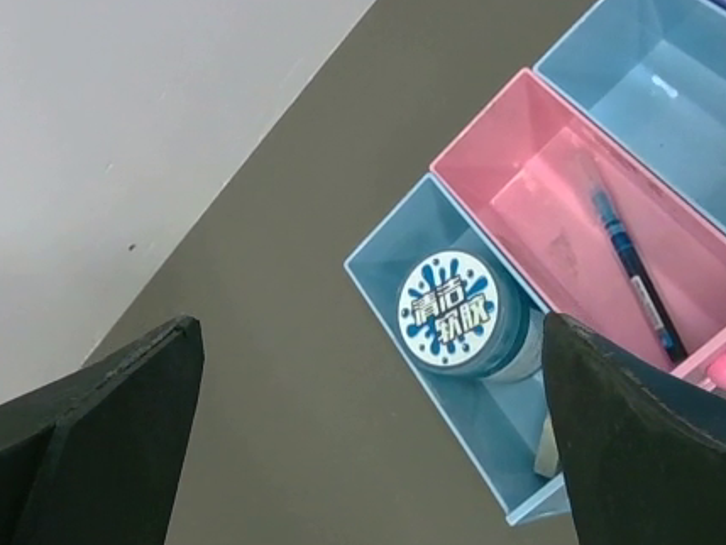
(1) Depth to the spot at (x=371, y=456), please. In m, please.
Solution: 0.427 m.
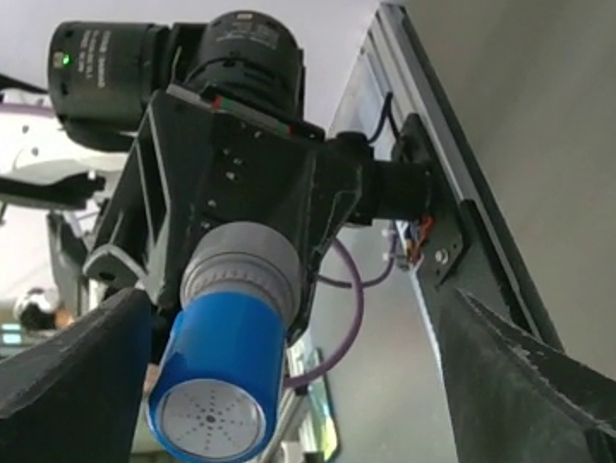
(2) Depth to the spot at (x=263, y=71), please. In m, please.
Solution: 0.307 m.
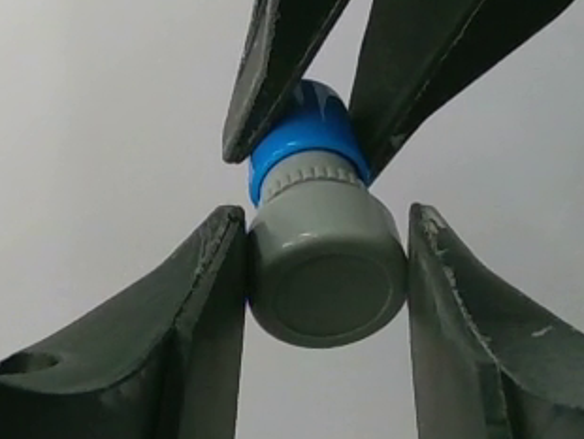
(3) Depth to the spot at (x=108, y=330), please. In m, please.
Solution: 0.089 m.
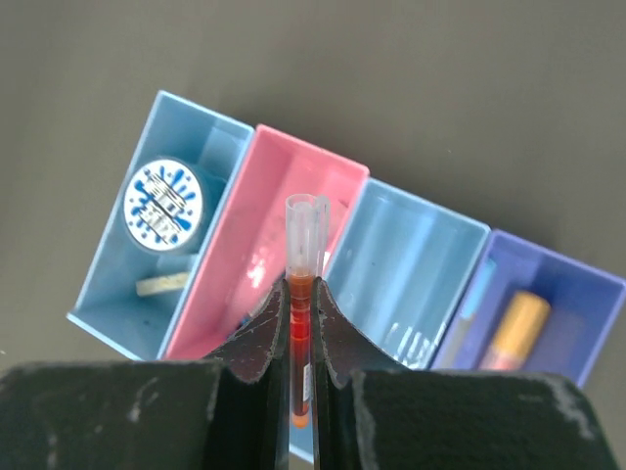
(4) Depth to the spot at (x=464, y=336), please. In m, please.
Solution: 0.271 m.
